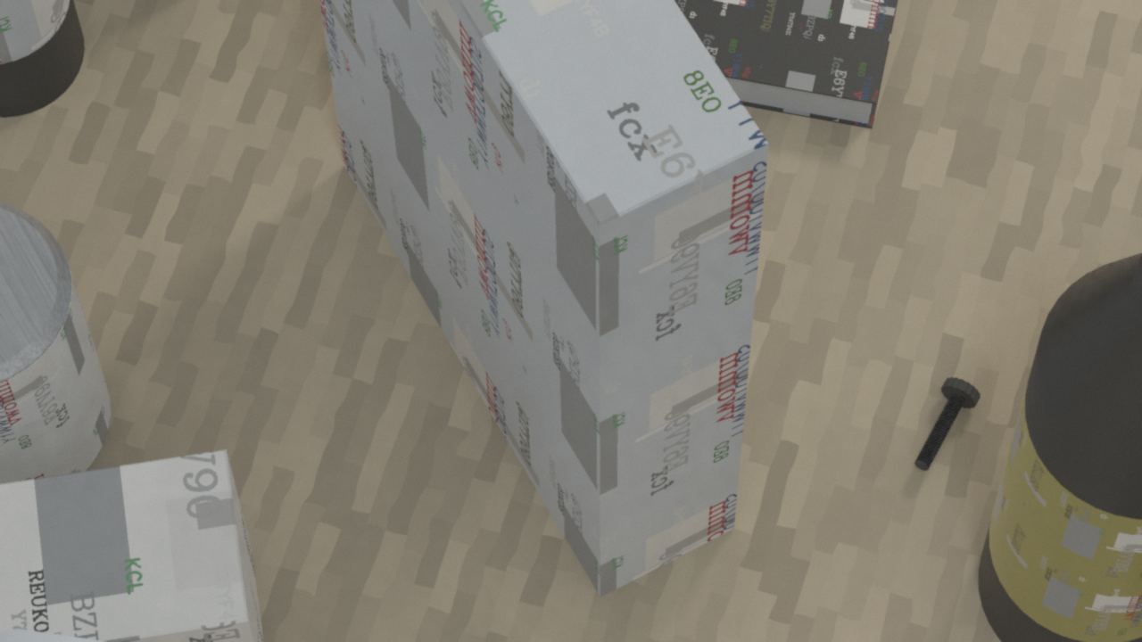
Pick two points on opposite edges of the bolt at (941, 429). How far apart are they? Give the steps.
True size ≈ 3.7 cm
Endpoints: (922, 469), (965, 382)
Apparent size = sqrt((965 - 922)^2 + (469 - 382)^2) = 97 px
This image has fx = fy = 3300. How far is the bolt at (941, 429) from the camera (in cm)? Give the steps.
Depth = focal length * true size / apparent size = 3300 * 3.7 / 97 = 125.9 cm
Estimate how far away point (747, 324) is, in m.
1.057
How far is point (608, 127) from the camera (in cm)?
95.5
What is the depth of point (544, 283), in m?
1.043
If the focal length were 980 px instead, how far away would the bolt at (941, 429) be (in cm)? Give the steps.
Depth = focal length * true size / apparent size = 980 * 3.7 / 97 = 37.4 cm
